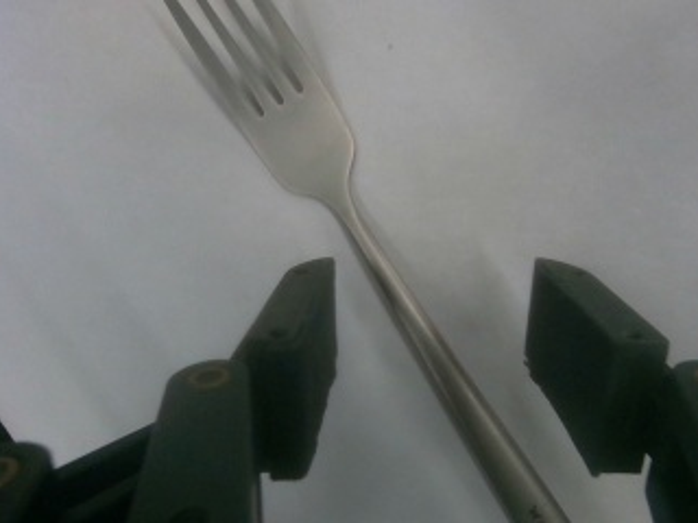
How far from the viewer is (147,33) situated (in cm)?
13.0

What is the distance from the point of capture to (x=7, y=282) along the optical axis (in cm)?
13.5

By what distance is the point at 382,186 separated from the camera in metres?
0.124

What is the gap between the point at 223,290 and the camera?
129mm

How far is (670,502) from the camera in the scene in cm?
5.9

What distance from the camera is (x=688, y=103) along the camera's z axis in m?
0.115

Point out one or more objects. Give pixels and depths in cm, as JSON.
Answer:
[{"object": "silver fork", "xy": [304, 140], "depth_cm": 12.6}]

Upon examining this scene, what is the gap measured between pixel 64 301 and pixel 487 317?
0.372ft

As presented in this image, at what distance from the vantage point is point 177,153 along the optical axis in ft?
0.424

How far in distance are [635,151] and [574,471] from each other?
0.086m

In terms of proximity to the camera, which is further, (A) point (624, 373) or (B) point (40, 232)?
(B) point (40, 232)

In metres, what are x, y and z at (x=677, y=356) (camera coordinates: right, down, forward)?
(0.086, 0.025, 0.117)

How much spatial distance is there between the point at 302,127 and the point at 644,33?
92 mm

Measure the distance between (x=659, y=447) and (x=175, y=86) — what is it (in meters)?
0.133

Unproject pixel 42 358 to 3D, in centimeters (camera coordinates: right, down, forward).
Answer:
(-8.3, 2.6, 13.5)

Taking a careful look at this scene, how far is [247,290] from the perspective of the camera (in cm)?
12.9

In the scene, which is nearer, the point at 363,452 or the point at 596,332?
the point at 596,332
